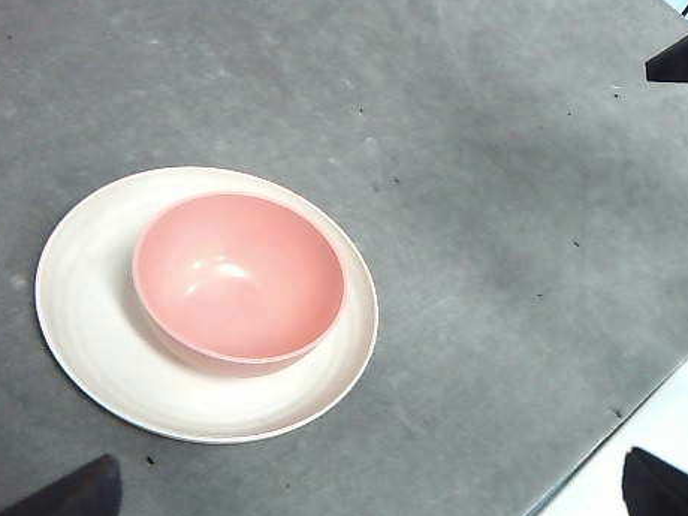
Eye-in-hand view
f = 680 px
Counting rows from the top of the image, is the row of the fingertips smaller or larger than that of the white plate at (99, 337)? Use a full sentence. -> The row number is larger for the fingertips.
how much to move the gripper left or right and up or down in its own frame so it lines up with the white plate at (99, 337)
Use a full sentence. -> In the gripper's own frame, pointing the fingers straight at the white plate at (99, 337) calls for a shift of 15.9 cm to the left and 8.2 cm down.
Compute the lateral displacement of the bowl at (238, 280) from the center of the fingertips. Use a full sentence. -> The TCP must translate sideways to align with the bowl, by 9.0 cm to the left.
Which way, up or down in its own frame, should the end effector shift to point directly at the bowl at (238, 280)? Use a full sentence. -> To aim directly at the bowl at (238, 280), the end effector must shift, in its own frame, down.
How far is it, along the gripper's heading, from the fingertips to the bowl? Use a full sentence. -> For the fingertips to be even with the bowl, the arm must advance 31.6 cm.
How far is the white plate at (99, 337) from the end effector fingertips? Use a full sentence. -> Measured from the fingertips, the white plate is 31.3 cm away.
